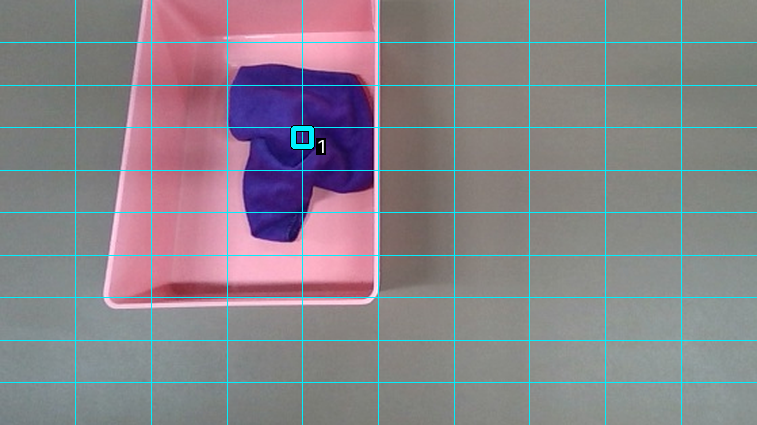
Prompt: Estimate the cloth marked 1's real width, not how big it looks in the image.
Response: ~0.131m

